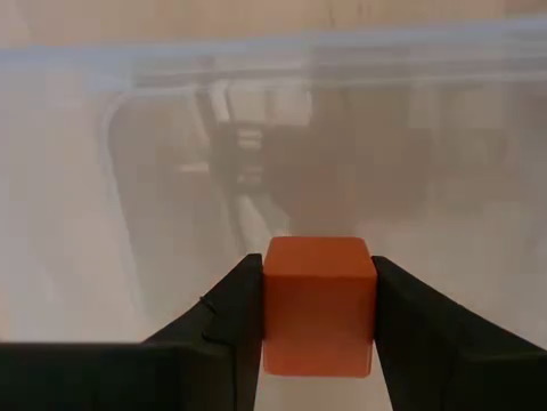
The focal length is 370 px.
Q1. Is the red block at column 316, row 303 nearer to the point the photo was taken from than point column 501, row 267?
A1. Yes

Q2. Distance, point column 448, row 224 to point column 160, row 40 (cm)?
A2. Looks like 11.9 cm.

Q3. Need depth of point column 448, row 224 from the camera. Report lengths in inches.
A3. The camera is 5.1 in from point column 448, row 224.

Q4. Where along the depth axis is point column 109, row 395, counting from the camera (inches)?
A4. Looks like 1.4 in.

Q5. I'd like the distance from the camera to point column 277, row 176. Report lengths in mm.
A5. The camera is 135 mm from point column 277, row 176.

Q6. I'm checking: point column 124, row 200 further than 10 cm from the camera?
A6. Yes

